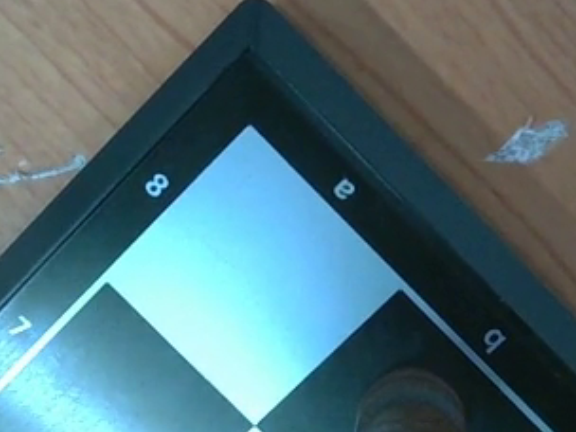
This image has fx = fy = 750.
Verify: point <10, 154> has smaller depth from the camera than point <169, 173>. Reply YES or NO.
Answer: NO
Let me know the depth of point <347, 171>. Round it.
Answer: Approx. 11 cm
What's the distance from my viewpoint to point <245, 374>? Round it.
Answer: Approx. 12 cm
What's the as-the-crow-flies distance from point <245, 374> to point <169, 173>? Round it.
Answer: Approx. 3 cm
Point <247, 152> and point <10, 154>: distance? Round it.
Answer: Approx. 5 cm
